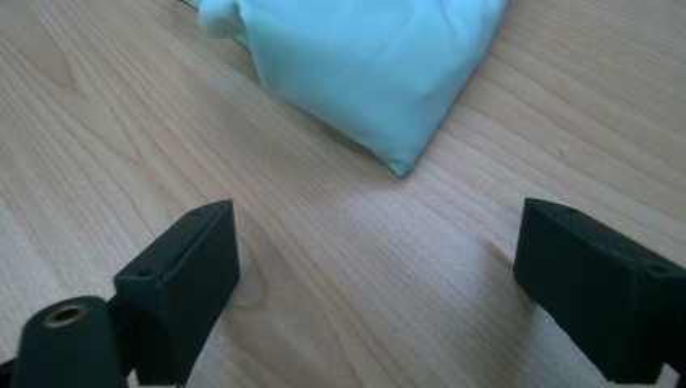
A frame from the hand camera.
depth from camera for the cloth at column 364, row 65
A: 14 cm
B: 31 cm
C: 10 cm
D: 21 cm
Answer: C
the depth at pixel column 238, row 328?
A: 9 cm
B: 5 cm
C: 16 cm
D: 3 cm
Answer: A
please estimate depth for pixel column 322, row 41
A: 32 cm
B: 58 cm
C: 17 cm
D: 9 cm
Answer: D
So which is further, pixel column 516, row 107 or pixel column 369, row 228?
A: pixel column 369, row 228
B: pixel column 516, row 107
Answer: B
